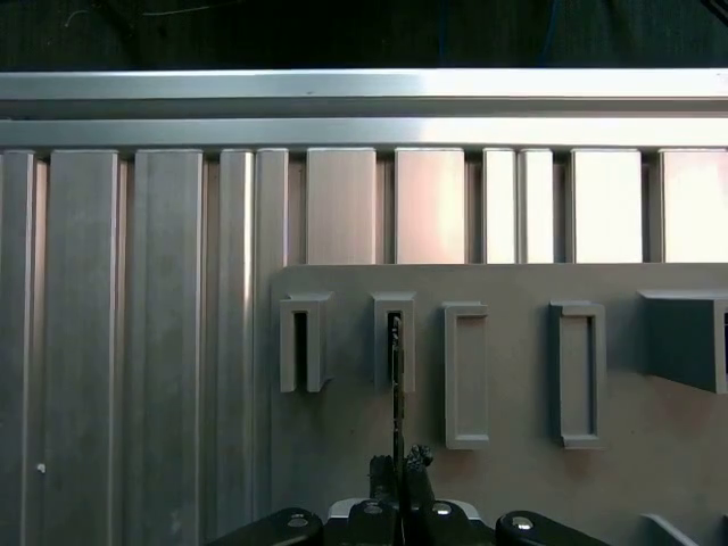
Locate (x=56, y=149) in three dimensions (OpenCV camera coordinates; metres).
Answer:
(-0.141, -0.060, 0.205)

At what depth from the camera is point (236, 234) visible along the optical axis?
0.20m

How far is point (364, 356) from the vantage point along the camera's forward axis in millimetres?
193

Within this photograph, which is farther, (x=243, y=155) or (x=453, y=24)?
(x=453, y=24)

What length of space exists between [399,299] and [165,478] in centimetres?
13.2

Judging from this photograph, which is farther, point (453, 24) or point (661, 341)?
point (453, 24)

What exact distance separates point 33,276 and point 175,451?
10.2cm

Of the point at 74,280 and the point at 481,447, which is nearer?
the point at 481,447

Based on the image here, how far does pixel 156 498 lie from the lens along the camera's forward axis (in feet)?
0.66

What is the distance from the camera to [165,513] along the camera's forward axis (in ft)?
0.66

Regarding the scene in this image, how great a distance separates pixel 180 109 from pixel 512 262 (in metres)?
0.16

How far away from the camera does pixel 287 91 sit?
0.20 metres

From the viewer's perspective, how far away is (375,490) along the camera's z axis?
0.436ft

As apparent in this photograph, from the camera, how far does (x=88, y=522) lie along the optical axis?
0.20 metres

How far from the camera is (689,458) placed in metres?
0.19

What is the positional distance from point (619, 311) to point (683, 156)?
0.251 feet

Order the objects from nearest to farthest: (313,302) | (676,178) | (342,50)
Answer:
1. (313,302)
2. (676,178)
3. (342,50)

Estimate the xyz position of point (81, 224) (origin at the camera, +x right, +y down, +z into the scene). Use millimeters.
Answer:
(-127, -25, 203)

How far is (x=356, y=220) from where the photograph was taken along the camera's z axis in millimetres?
200

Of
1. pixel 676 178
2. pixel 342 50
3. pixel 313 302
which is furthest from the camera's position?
pixel 342 50

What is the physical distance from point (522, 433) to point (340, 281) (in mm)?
102

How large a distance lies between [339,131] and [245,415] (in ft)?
0.44

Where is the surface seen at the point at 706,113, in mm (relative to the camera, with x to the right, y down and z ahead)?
(155, -75, 201)
